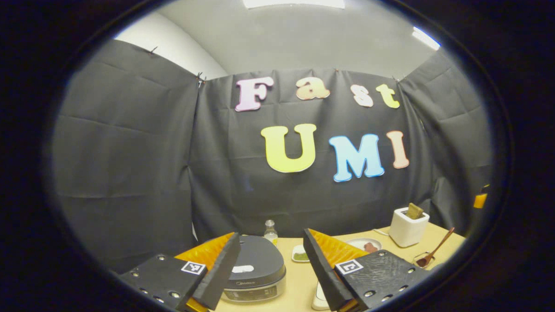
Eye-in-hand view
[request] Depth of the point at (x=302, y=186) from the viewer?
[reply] 0.860m or so.
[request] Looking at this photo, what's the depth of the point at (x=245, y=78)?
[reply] Looks like 1.123m.
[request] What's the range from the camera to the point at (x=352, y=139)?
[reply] That's 0.877m.
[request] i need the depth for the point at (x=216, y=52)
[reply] The camera is 1.977m from the point at (x=216, y=52).
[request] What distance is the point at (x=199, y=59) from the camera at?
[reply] Approximately 1.694m.
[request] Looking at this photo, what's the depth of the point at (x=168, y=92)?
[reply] 0.787m.
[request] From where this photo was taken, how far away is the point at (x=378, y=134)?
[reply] I'd estimate 0.855m.
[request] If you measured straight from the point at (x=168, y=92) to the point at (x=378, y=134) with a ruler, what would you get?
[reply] About 1.568m.
